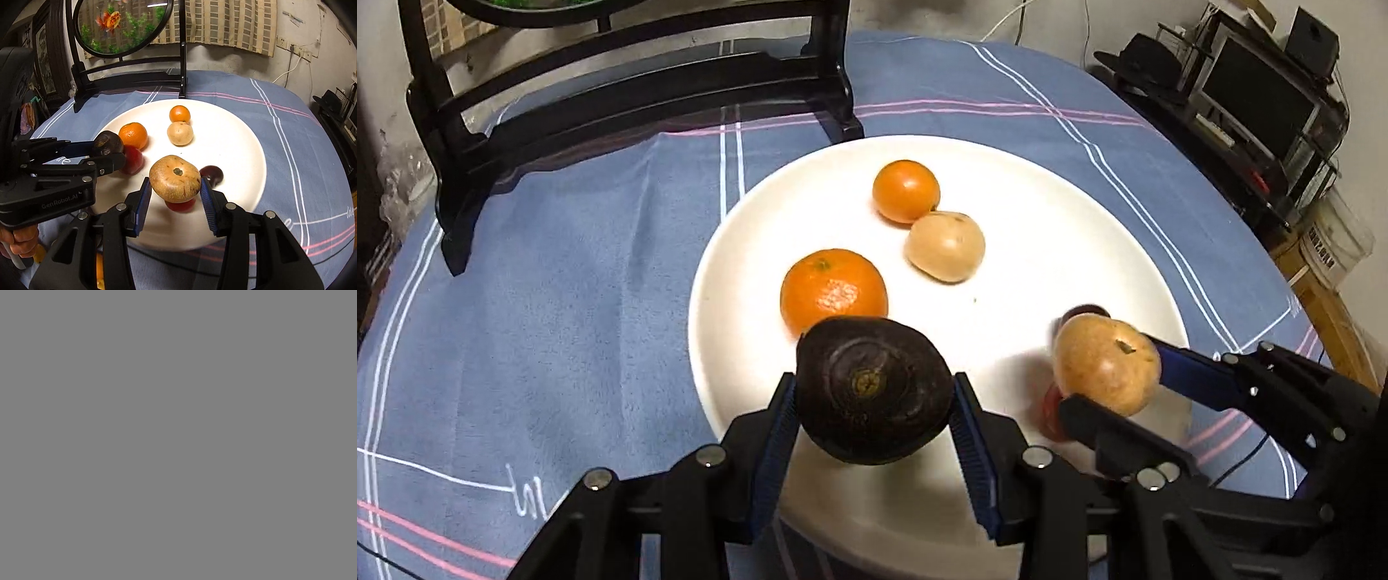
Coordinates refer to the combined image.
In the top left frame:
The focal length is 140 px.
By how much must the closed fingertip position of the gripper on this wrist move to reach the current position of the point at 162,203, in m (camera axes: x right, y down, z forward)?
(-0.018, 0.032, 0.023)

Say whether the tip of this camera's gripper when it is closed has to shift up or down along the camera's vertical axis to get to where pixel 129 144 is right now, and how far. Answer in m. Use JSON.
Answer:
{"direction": "up", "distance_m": 0.038}

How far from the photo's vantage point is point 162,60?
0.967 ft

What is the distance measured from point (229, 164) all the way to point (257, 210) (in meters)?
0.078

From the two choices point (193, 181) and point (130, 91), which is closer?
point (193, 181)

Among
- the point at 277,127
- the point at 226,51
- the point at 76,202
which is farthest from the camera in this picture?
the point at 226,51

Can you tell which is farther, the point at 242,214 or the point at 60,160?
the point at 60,160

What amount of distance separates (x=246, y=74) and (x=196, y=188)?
0.984m

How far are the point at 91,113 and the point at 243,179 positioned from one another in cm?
36.7

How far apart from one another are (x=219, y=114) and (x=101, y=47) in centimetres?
36.2

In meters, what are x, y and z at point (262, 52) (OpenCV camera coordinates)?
(0.511, -0.557, 0.551)

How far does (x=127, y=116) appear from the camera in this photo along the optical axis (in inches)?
9.61

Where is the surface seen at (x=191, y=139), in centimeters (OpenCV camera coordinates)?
(2.4, -0.9, 22.3)

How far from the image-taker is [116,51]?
0.280 metres

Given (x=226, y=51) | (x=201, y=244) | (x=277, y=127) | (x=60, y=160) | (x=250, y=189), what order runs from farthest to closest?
(x=226, y=51)
(x=277, y=127)
(x=60, y=160)
(x=250, y=189)
(x=201, y=244)

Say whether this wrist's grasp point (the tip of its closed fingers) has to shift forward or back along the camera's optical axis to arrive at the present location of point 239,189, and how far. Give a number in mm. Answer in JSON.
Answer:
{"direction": "forward", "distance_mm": 20}

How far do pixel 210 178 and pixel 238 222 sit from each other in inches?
3.49

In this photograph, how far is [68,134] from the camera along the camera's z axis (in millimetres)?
254

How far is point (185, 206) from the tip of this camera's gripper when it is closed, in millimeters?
27

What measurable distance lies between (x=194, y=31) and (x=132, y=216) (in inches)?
38.22

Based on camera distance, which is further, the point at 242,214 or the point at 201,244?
the point at 201,244

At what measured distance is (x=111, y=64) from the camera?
306 mm

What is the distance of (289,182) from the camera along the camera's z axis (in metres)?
0.150

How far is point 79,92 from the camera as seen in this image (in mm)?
343

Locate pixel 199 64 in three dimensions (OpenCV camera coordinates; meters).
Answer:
(0.159, -0.570, 0.838)

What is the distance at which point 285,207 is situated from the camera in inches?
5.02

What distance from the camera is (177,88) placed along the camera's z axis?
14.95 inches
